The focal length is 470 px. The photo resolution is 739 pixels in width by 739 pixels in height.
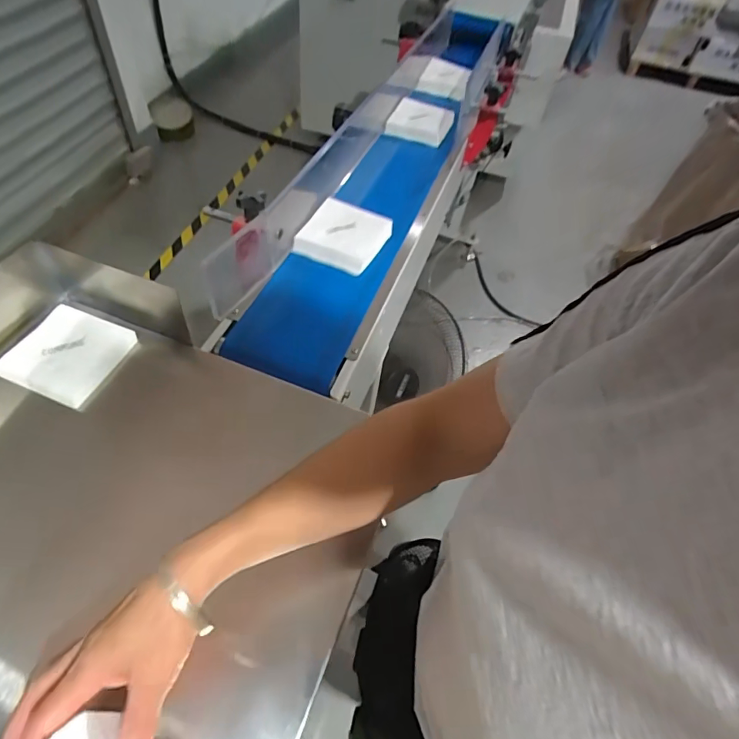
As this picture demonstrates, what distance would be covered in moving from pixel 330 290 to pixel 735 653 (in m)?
0.597

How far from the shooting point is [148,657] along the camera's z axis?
29.6 centimetres

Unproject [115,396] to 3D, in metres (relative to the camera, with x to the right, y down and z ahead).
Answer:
(-0.296, 0.031, 0.528)

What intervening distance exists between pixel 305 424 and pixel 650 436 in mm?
418

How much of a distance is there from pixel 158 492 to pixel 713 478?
1.716 feet

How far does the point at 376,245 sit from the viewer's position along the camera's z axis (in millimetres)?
744

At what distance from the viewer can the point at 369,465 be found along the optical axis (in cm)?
37.0

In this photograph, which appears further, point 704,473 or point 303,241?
point 303,241

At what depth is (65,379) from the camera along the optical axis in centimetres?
53.1

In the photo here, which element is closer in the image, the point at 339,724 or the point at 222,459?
the point at 222,459

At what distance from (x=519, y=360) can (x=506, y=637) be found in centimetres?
15.7

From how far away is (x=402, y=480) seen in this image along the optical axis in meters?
0.377

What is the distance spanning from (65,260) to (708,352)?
619 mm

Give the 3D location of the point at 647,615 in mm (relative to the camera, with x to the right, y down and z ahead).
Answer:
(102, 91, 180)

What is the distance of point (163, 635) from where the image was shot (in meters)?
0.301

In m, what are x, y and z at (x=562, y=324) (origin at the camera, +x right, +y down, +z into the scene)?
(0.113, -0.027, 0.285)

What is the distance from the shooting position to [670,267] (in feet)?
0.758

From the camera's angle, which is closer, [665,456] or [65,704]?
[665,456]

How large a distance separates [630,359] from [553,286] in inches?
75.33

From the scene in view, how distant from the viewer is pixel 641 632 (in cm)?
17.8

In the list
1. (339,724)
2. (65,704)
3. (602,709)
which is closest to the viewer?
(602,709)

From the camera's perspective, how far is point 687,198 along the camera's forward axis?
5.736 feet

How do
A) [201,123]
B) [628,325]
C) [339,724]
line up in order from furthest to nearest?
1. [201,123]
2. [339,724]
3. [628,325]
